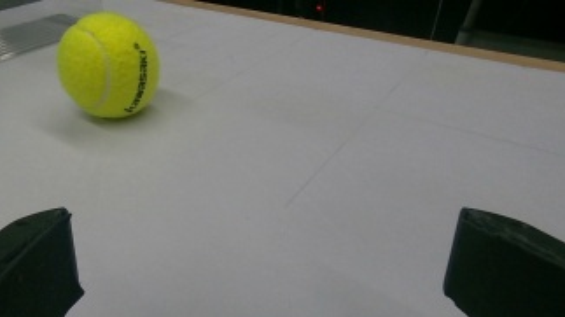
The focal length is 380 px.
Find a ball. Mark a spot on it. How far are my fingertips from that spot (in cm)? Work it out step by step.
Where the fingertips would meet: at (258, 239), depth ≈ 11.2 cm
Ball: at (107, 63), depth ≈ 22.7 cm
Ahead = object depth − fingertip depth = 22.7 − 11.2 = 11.5 cm
Right of the fingertips ≈ -8.1 cm
Down from the fingertips ≈ -9.7 cm
Total distance = √(ahead² + right² + down²) = √(11.5² + (-8.1)² + (-9.7)²) = 17.1 cm
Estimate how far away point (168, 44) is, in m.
0.388
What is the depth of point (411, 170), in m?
0.218
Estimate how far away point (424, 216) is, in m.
0.190
